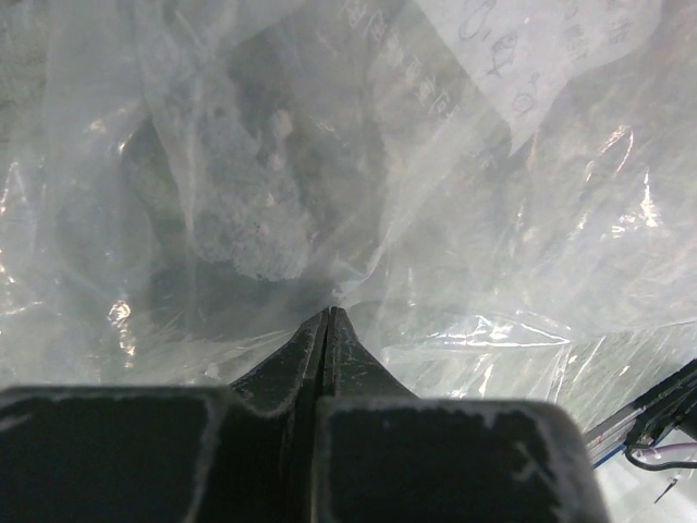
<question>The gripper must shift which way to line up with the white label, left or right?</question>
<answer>right</answer>
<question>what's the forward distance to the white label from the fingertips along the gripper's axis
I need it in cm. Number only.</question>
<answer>6.3</answer>
